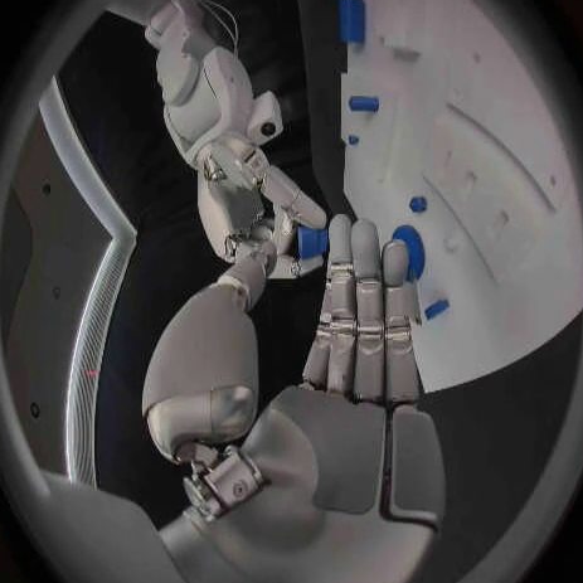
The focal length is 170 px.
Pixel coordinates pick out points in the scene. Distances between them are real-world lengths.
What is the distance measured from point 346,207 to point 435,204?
0.28 meters

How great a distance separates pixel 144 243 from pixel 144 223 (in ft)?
0.84

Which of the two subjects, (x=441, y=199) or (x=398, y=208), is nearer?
(x=441, y=199)

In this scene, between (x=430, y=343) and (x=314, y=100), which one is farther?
(x=314, y=100)

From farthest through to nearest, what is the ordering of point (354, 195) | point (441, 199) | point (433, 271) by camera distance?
point (354, 195) → point (433, 271) → point (441, 199)

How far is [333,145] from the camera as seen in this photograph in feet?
1.16

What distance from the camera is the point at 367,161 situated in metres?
0.21

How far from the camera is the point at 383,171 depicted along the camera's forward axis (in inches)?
7.28

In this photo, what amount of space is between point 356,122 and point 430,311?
22.2 cm

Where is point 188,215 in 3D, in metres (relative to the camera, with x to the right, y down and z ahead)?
(-0.892, -0.520, 1.275)

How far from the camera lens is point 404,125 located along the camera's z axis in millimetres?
119

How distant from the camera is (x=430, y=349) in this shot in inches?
6.34

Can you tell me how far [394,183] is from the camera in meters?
0.17

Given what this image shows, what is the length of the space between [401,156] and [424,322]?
0.16m

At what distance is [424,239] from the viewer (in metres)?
0.14

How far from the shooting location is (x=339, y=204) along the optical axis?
42.2 centimetres

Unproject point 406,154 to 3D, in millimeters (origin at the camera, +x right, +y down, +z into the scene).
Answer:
(120, -116, 134)

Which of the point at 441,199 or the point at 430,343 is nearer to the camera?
the point at 441,199

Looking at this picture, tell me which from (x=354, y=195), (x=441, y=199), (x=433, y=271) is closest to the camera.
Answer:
(x=441, y=199)

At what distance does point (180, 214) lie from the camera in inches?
52.14

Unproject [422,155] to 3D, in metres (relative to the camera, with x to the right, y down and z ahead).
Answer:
(0.120, -0.100, 0.110)

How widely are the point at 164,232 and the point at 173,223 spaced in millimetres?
107

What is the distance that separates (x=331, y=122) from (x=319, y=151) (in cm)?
17.0
